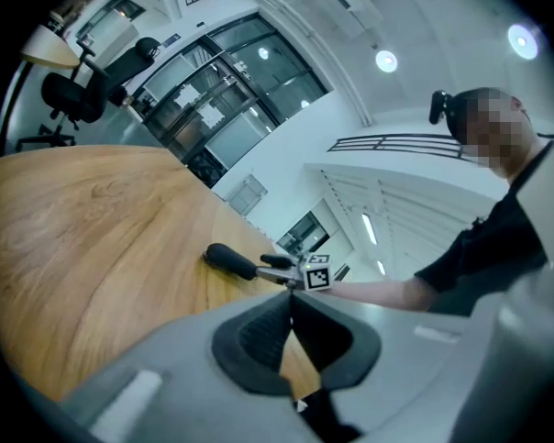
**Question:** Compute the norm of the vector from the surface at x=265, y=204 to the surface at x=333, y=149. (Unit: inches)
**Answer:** My estimate is 86.1 in.

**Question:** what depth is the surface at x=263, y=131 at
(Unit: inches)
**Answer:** Estimated at 120.0 in.

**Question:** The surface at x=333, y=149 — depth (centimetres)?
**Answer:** Depth: 304.0 cm.

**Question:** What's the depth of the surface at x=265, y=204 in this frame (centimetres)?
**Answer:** I'd say 336.2 cm.

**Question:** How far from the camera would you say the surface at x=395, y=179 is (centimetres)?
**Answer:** Depth: 131.7 cm.

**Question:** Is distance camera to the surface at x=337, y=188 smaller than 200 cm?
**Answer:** No.

